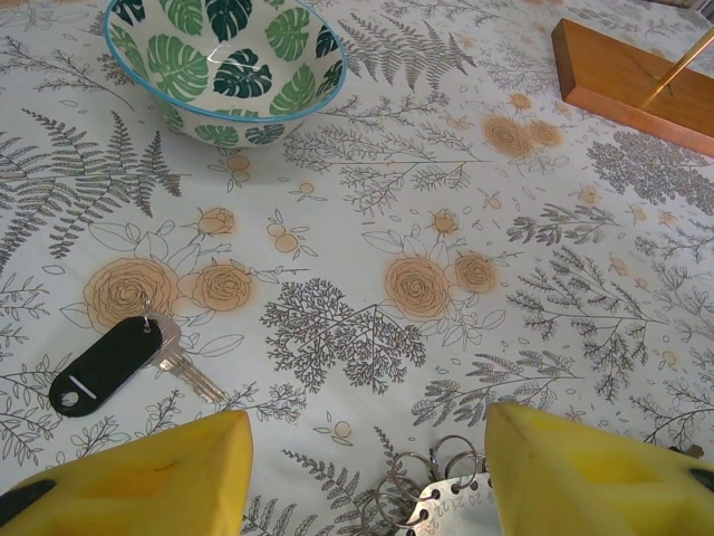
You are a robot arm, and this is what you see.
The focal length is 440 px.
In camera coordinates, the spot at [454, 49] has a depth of 39 cm.
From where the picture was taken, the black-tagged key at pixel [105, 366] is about 18 cm away.
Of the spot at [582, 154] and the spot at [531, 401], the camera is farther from the spot at [582, 154].
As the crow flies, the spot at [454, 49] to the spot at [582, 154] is 15 cm.
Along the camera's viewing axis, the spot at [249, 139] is 23 cm out.
